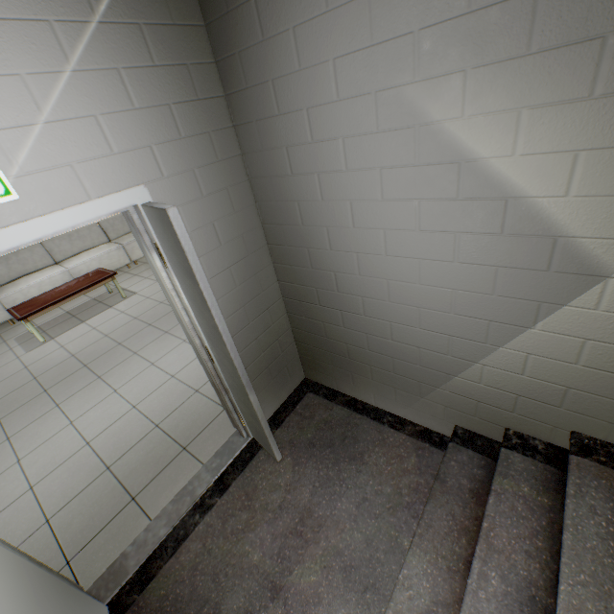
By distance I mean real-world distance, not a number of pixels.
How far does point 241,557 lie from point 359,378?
151 centimetres

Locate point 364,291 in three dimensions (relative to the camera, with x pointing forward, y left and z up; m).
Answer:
(2.11, -0.39, 0.11)

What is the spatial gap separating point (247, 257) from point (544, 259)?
179 cm

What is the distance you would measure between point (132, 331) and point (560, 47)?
536cm

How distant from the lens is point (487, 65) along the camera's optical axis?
115 cm

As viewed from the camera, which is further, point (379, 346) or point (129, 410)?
point (129, 410)

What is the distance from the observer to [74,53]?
1.33 metres

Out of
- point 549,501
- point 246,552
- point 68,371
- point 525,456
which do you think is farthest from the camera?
point 68,371

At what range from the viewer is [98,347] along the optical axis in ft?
15.1

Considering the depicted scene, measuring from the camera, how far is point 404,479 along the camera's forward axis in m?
2.21

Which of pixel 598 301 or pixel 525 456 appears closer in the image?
pixel 598 301

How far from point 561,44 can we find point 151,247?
1.99 m

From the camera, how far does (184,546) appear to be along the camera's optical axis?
2127 millimetres

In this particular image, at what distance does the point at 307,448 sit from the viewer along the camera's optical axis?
2.56 metres

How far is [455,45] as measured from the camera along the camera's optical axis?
3.85 ft

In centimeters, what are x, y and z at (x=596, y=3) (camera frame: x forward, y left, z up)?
(94, -88, 93)

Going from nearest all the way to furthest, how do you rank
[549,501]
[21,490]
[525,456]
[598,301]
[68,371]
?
1. [598,301]
2. [549,501]
3. [525,456]
4. [21,490]
5. [68,371]

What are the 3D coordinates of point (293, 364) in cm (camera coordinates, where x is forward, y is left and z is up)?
(303, 14, -56)

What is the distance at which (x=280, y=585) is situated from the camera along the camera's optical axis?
185 centimetres

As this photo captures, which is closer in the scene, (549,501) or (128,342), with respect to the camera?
(549,501)

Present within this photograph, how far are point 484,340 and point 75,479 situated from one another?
3531 mm

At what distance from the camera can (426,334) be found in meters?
2.00

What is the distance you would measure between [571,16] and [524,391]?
66.8 inches
